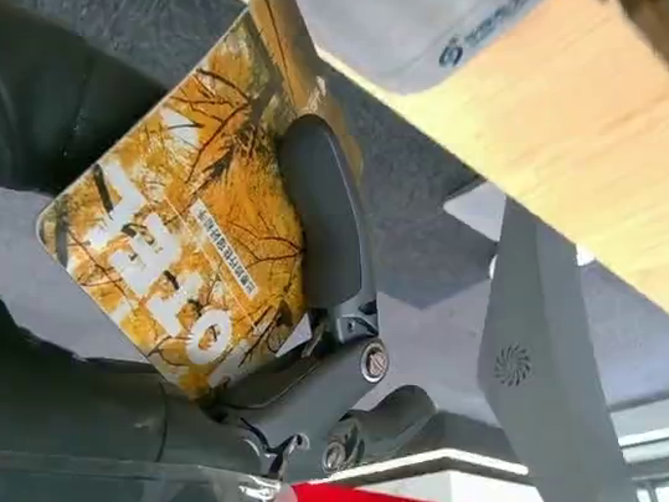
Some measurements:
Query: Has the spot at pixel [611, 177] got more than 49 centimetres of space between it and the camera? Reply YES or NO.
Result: NO
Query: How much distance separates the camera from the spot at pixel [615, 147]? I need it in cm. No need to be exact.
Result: 29 centimetres
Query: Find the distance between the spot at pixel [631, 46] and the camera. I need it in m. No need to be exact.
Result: 0.24 metres
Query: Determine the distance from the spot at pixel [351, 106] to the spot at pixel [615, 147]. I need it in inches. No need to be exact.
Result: 43 inches
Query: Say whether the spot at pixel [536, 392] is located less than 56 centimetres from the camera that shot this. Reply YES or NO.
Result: NO
